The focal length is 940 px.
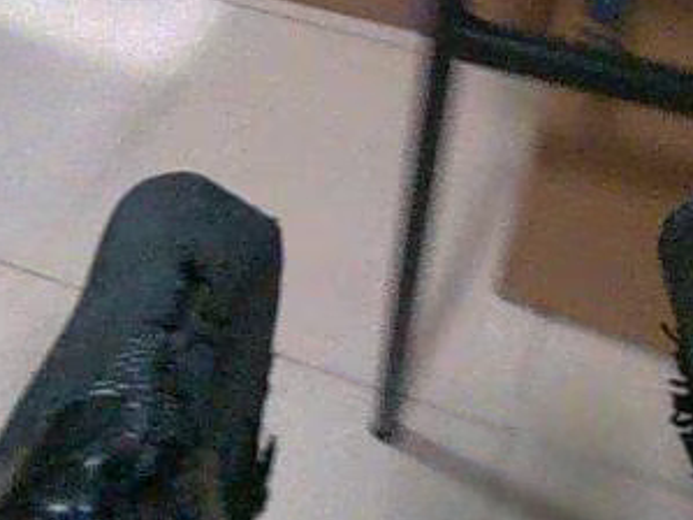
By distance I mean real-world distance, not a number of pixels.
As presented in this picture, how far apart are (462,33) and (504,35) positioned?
0.03 m

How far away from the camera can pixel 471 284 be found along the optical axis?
42.16 inches

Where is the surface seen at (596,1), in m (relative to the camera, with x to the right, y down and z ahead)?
(0.186, -0.192, 0.675)

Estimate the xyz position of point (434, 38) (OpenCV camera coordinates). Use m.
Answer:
(0.060, -0.151, 0.628)

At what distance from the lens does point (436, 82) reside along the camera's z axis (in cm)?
65.0

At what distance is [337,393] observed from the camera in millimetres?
979

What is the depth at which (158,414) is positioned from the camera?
6.4 centimetres

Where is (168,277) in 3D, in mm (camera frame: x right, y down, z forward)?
(-14, 1, 74)

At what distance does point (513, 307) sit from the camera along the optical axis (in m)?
1.05

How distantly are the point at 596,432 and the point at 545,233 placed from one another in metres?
0.20

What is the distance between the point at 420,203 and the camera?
2.376 ft

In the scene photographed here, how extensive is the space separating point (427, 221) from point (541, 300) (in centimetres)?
36.1

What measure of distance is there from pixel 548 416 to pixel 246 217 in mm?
921

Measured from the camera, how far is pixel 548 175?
2.960ft

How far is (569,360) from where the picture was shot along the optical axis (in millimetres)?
1011

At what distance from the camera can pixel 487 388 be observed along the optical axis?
3.238 ft
